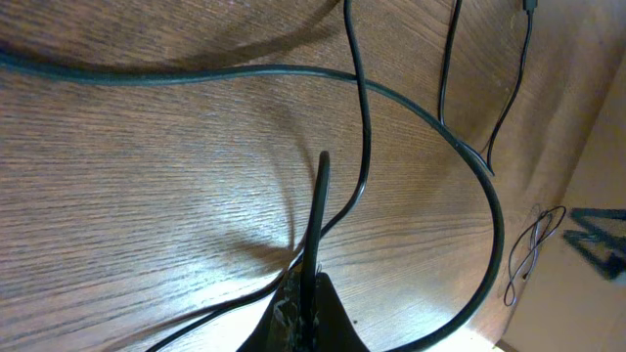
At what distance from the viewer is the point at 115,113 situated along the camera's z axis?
10.4 centimetres

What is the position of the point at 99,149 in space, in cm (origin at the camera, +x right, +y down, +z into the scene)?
(-7.1, -0.9, 10.4)

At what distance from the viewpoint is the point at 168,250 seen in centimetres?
13.2

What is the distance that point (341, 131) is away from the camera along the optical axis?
0.178m

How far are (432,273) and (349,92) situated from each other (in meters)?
0.254

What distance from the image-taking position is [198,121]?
12.3 centimetres

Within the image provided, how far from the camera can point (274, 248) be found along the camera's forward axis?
0.172 meters

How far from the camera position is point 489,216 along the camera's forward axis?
0.416 meters

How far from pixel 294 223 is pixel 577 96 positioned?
2.014 ft

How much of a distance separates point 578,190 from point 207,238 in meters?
0.897

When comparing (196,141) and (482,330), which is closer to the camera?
(196,141)

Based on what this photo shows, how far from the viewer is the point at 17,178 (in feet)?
0.304

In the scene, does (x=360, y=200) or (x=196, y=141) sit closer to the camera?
(x=196, y=141)

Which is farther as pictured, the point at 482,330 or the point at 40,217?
the point at 482,330

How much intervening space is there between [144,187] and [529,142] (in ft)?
1.587

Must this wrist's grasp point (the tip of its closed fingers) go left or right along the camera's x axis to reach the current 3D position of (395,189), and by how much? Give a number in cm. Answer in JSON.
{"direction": "right", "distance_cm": 6.1}

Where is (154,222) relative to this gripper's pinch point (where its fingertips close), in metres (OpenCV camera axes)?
(-0.062, -0.016, 0.029)

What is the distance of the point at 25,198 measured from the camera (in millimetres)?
95

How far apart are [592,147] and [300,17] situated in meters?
0.873

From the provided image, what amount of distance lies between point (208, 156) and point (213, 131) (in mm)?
11

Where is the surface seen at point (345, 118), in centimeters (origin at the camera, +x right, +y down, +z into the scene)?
(1.8, -3.2, 17.7)

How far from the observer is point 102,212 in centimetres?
11.0

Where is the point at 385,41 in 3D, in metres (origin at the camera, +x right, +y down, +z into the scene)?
(0.041, -0.076, 0.179)

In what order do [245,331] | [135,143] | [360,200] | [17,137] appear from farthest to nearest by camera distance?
[360,200]
[245,331]
[135,143]
[17,137]

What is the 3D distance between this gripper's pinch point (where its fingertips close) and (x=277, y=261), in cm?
8.5

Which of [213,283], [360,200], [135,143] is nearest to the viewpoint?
[135,143]

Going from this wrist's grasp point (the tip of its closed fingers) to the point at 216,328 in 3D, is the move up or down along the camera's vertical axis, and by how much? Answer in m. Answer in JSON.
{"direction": "down", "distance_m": 0.044}
